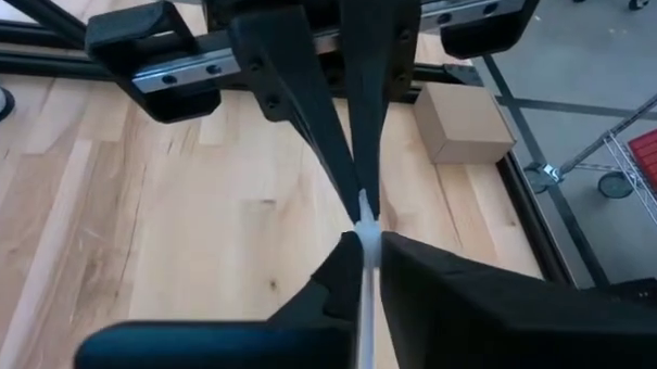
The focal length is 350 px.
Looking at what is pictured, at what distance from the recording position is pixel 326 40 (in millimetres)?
150

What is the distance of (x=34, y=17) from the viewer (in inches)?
14.47

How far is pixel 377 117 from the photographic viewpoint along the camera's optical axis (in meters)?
0.124

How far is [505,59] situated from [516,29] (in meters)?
2.204

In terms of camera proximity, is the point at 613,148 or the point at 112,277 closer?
the point at 112,277

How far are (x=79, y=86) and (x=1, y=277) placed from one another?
0.241 meters

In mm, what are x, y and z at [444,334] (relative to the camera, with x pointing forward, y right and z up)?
(47, 16, -20)

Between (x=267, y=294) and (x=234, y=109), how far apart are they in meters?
0.247

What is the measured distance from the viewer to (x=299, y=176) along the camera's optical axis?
16.76 inches

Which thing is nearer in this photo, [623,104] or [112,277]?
[112,277]

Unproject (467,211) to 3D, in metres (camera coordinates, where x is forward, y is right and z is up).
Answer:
(0.448, 0.178, -0.034)

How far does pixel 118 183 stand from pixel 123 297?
0.125 meters

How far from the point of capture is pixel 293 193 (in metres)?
0.411

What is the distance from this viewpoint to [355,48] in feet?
0.420

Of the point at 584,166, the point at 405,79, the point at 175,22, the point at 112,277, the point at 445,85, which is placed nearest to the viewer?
the point at 175,22

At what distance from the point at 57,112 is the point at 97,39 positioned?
0.359m

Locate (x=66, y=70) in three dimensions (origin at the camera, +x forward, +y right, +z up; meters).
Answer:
(0.430, -0.321, 0.141)

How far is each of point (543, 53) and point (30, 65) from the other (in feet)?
8.346

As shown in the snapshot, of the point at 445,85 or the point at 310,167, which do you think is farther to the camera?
the point at 445,85

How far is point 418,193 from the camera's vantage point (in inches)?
17.62

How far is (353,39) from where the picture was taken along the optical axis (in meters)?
0.127

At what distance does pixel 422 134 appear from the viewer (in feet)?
1.636

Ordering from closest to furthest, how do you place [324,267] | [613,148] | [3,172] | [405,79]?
[324,267] < [405,79] < [3,172] < [613,148]
